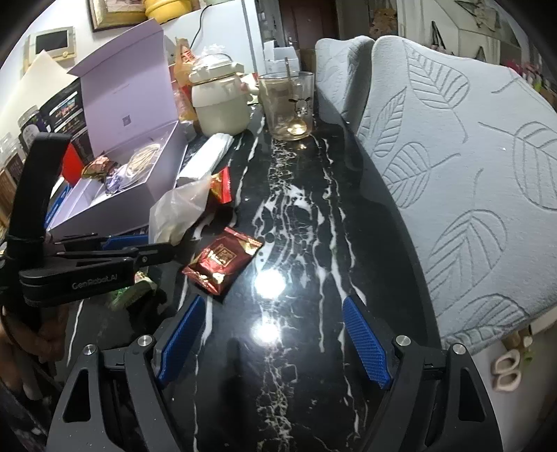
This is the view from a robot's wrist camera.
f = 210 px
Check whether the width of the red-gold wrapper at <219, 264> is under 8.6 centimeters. Yes
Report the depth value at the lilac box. 27.4 centimeters
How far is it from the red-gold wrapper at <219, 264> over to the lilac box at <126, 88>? 42.0 centimeters
